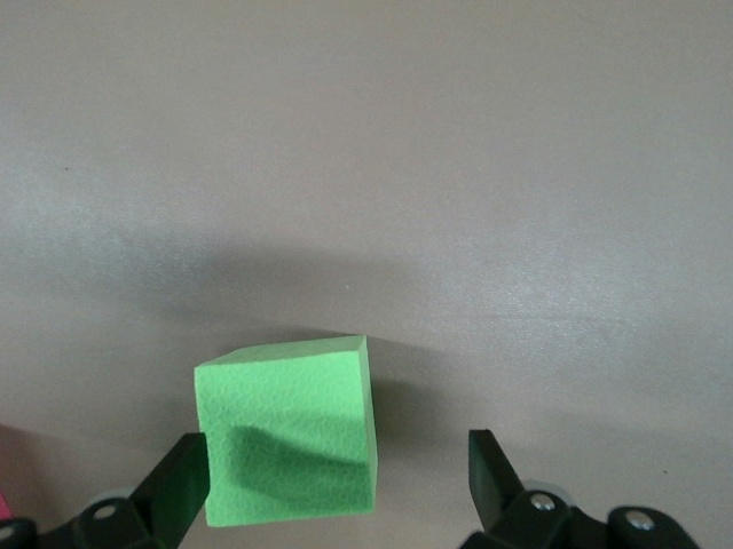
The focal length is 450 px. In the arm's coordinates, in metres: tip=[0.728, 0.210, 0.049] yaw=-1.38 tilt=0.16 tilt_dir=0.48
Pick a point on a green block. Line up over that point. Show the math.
Green block: at (286, 416)
Going straight down, the gripper lands at: (340, 437)
Offset right in the picture ≈ -0.018 m
Offset up in the picture ≈ 0.009 m
Picture right, in the arm's axes = (cos(yaw), sin(yaw)) = (cos(-1.38), sin(-1.38)) = (0.190, -0.982)
Picture up, in the arm's axes = (-sin(yaw), cos(yaw)) = (0.982, 0.190)
Move = offset right × picture right + offset up × picture up = -0.018 × (0.190, -0.982) + 0.009 × (0.982, 0.190) = (0.005, 0.019) m
New position = tip + move = (0.728, 0.210) + (0.005, 0.019) = (0.733, 0.229) m
Length of the move = √(0.005² + 0.019²) = 0.01965 m
Lined up before the move (within 0.02 m)? 0.01965 < 0.02, so yes
